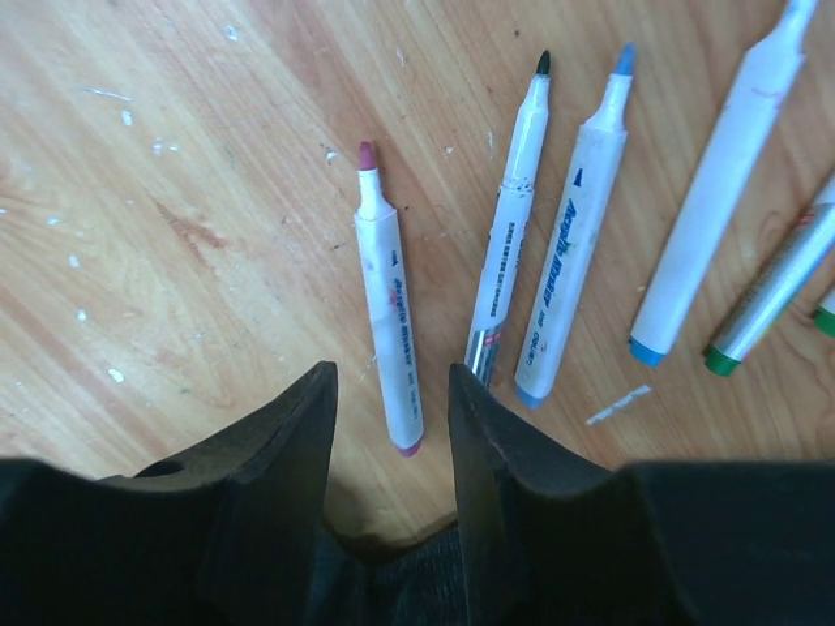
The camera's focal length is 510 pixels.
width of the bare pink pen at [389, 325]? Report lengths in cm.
Roughly 1.3cm.
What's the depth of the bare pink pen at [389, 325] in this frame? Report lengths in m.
Roughly 0.162m.
